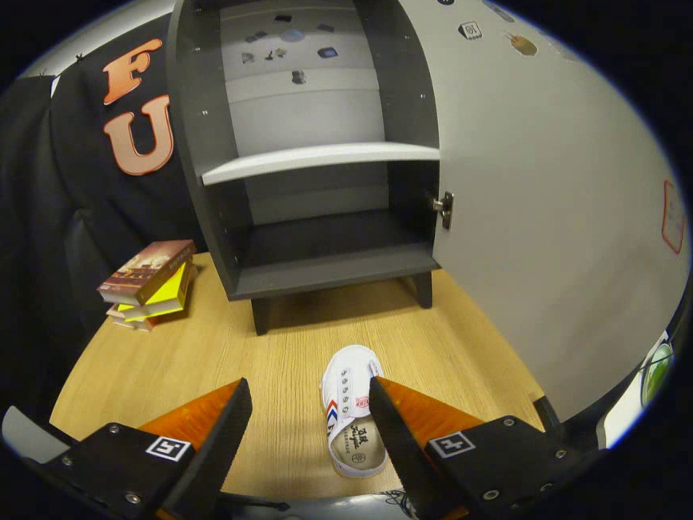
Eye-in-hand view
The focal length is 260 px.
distance from the shoe cabinet at (312, 162) to the wooden table at (193, 362) is roughly 45.0 cm
Along the optical axis, the spot at (165, 267) lies beyond the spot at (474, 262) by 18.3 cm.
Measured from the camera, the wooden table at (193, 362) is 39.9 cm away.
